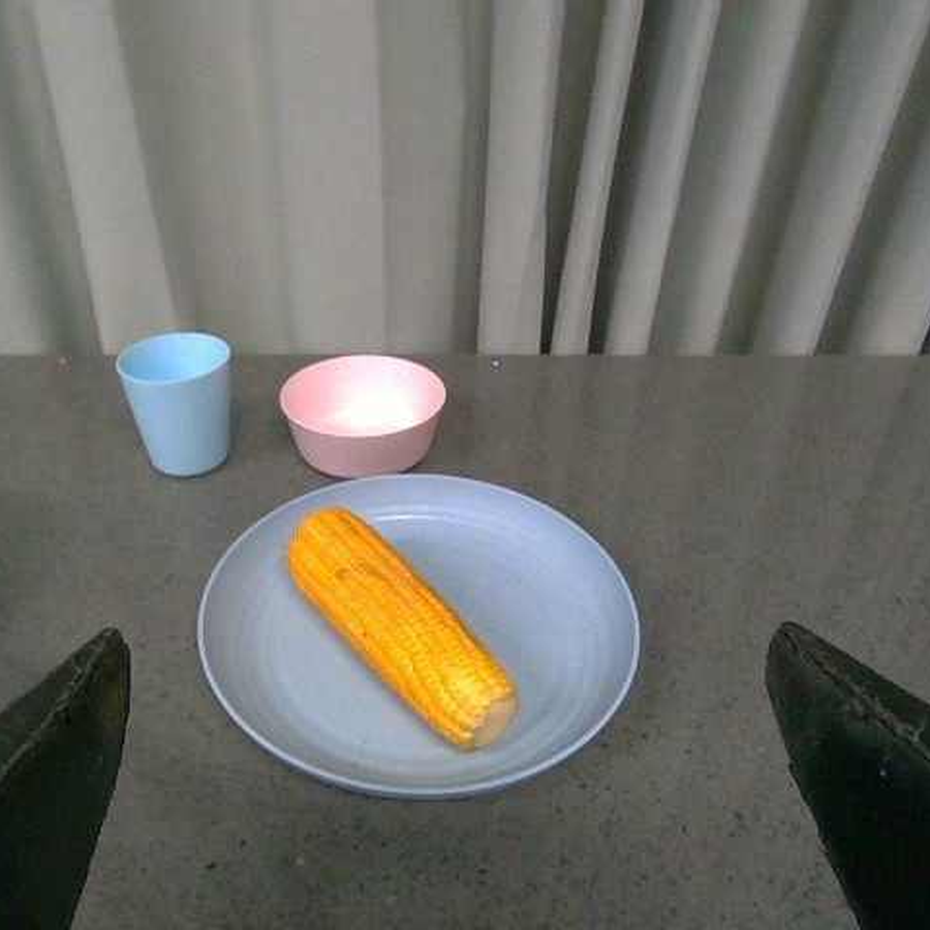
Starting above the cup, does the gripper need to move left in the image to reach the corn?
no
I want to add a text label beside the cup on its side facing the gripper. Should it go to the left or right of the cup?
right
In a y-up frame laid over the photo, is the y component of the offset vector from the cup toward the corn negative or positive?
negative
